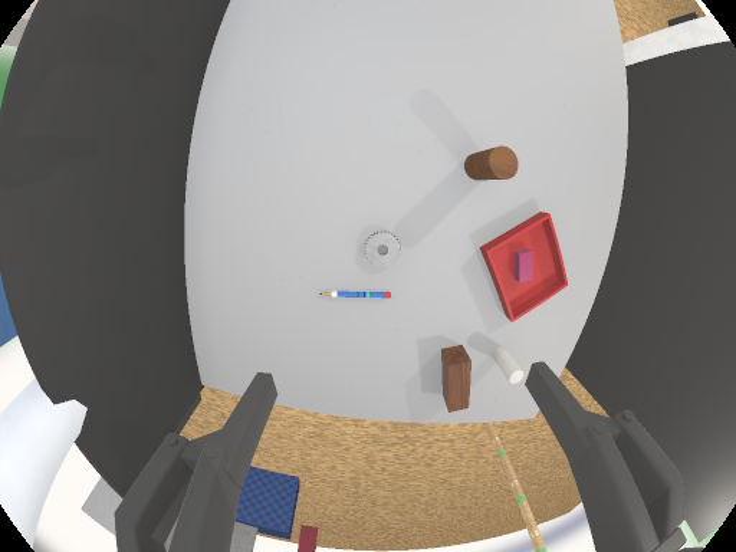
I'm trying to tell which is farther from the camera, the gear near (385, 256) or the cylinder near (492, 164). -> gear
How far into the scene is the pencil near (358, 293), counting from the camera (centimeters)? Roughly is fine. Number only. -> 37
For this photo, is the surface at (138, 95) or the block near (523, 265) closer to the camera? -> surface at (138, 95)
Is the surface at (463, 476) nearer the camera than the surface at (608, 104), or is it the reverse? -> surface at (608, 104)
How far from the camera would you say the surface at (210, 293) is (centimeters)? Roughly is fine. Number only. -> 38
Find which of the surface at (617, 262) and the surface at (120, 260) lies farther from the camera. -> surface at (617, 262)
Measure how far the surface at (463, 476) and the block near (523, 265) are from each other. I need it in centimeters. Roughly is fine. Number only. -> 223
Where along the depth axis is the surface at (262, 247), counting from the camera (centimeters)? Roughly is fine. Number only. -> 36
